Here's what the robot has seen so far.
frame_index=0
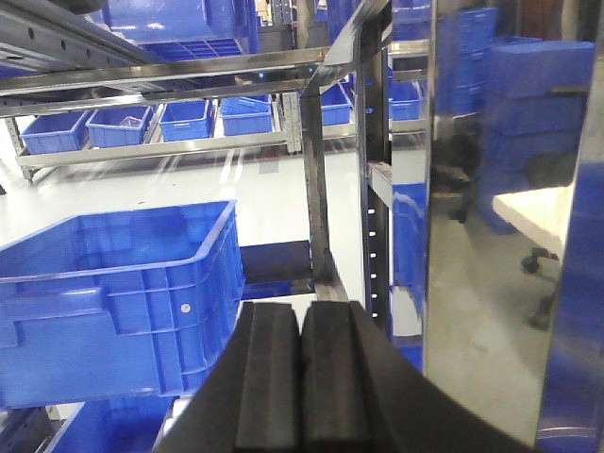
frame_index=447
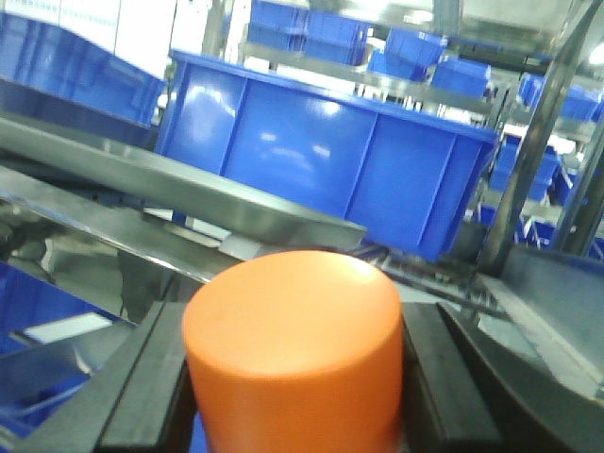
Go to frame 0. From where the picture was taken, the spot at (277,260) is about 936 millimeters away.
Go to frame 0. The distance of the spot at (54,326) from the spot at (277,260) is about 459 millimeters.
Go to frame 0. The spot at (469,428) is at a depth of 68 millimeters.
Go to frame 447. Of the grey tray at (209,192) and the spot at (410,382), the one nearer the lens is the spot at (410,382).
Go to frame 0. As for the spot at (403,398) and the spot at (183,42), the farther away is the spot at (183,42).
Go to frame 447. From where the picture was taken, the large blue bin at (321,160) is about 623 millimeters away.
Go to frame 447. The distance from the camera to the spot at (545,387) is 75 millimeters.
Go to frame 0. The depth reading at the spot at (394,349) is 93 millimeters.
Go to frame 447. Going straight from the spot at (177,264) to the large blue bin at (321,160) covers 408 millimeters.
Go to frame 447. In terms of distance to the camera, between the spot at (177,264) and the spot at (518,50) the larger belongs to the spot at (518,50).
